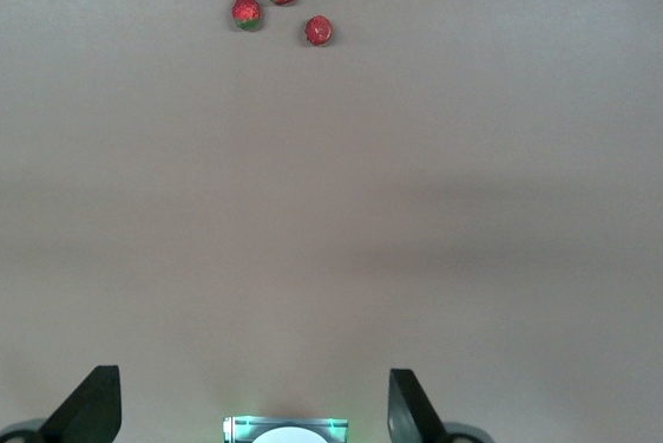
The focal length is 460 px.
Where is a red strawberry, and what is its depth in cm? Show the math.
Position in the image: (245, 12)
Opposite edges: (233, 5), (259, 19)
Span in pixels = √((259 − 233)² + (19 − 5)²) = 30 px
Physical span ≈ 3.3 cm
Depth = focal length × physical span ÷ span in pixels = 460 × 3.3 ÷ 30 = 50.6 cm
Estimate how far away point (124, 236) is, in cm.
62.5
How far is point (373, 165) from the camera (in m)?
0.593
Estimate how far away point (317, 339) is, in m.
0.676
